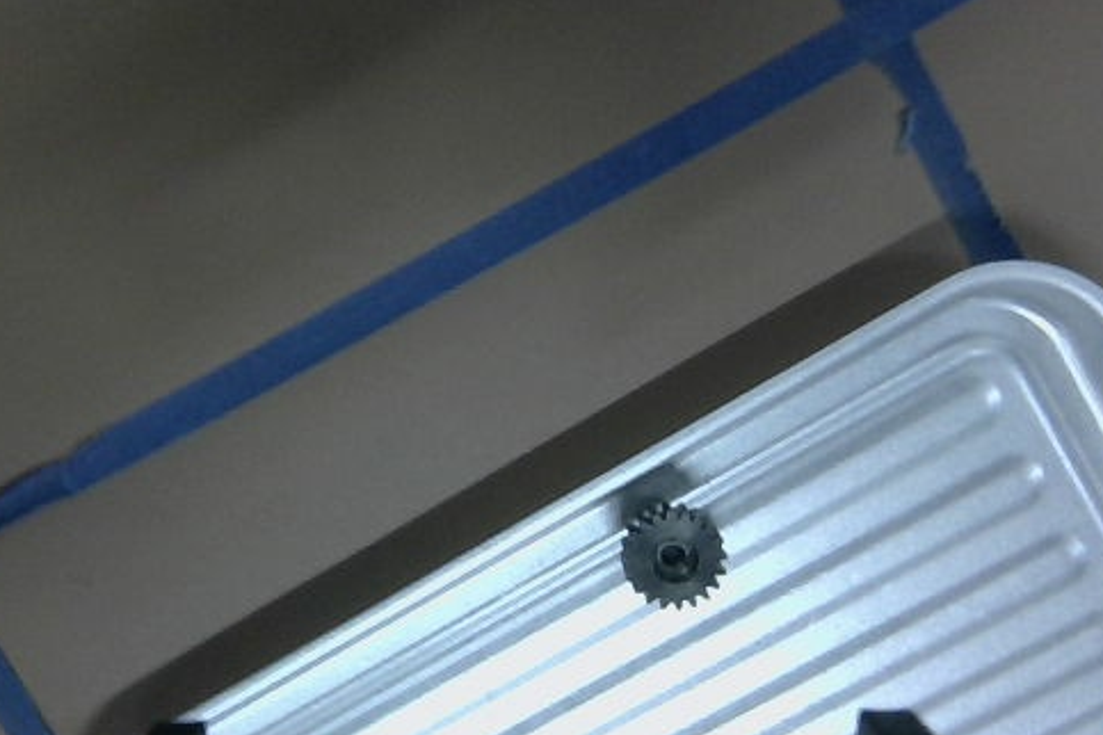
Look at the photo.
Tell me: right or left, which way does the ribbed silver tray located at (937,501) have to move to be centred across the width of the photo?
Left.

Which way along the image's horizontal axis does the bearing gear need to go to meet the ribbed silver tray located at (937,501)? Reply with left or right.
Right.

At a 0.87 centimeters opening, is the bearing gear too wide for the gripper fingers? True or false?
True.

